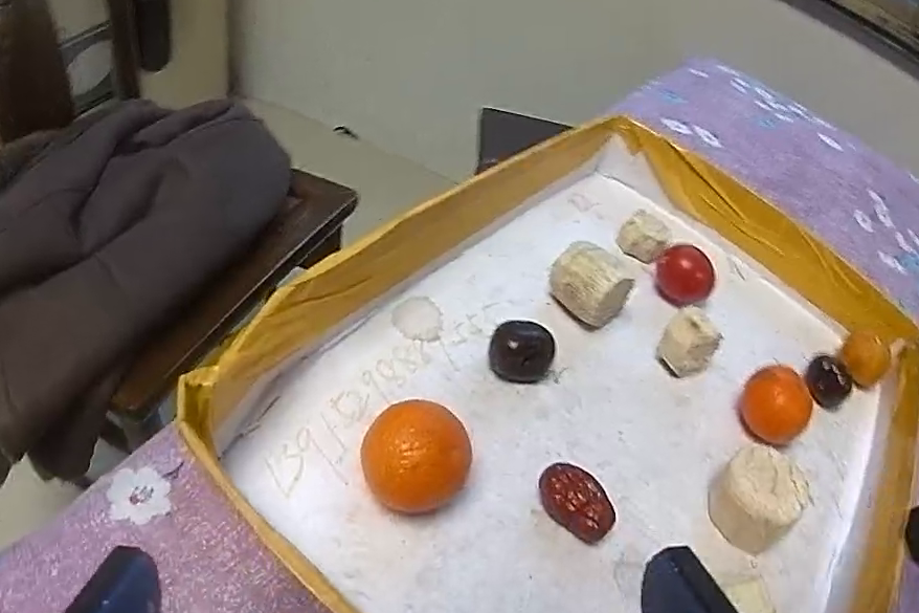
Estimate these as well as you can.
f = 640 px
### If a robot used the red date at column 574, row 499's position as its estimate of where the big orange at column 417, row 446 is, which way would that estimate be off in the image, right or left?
right

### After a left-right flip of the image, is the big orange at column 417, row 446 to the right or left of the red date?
right

